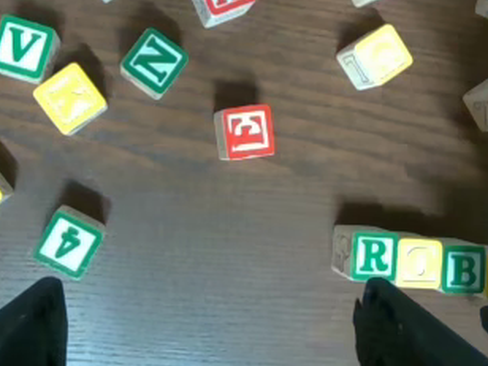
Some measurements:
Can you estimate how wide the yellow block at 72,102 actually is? approximately 30 millimeters
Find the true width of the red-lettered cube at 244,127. approximately 33 millimeters
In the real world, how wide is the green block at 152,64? approximately 30 millimeters
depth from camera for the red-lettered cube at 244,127 approximately 305 millimeters
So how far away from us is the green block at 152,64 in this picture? approximately 298 millimeters
